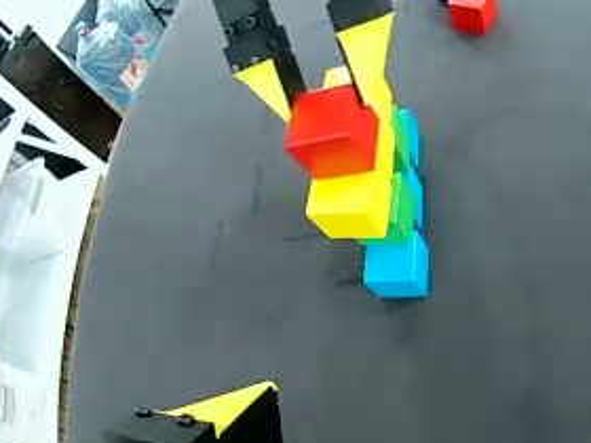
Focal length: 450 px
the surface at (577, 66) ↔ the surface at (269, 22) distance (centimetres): 23
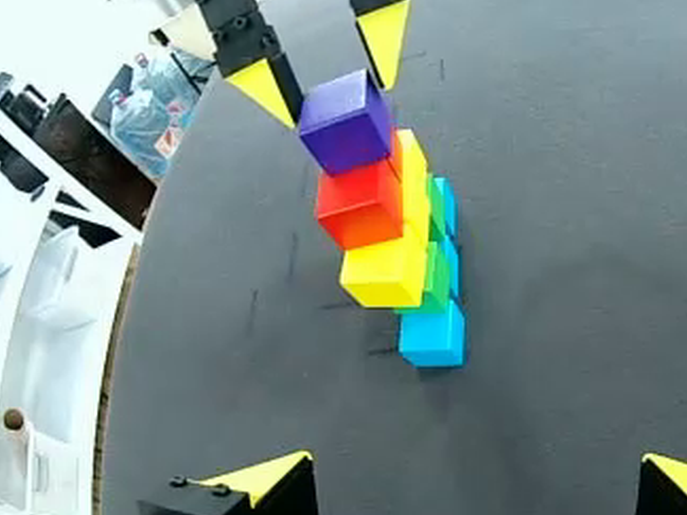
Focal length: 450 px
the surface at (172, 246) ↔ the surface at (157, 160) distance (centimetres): 184
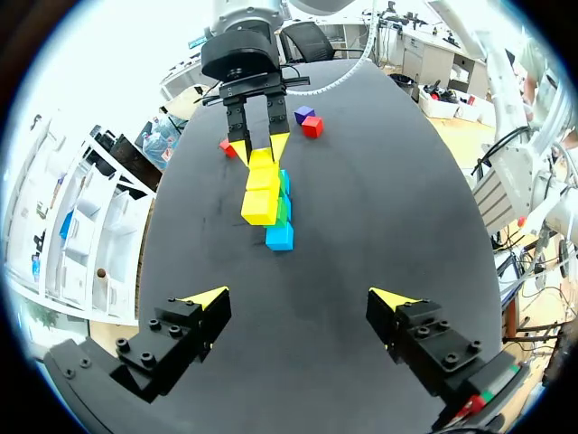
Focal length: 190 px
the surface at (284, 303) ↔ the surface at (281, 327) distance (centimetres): 3
